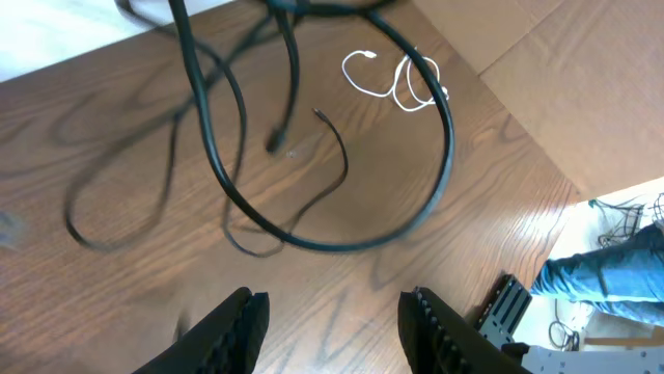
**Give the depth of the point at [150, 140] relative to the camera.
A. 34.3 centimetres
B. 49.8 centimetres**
B

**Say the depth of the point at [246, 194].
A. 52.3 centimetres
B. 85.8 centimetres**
A

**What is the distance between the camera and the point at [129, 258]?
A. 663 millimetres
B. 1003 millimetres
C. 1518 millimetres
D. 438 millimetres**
D

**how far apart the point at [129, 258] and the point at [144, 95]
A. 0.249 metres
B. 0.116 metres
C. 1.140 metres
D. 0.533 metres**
A

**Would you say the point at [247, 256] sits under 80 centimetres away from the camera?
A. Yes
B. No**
A

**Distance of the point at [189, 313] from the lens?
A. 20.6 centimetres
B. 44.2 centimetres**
B

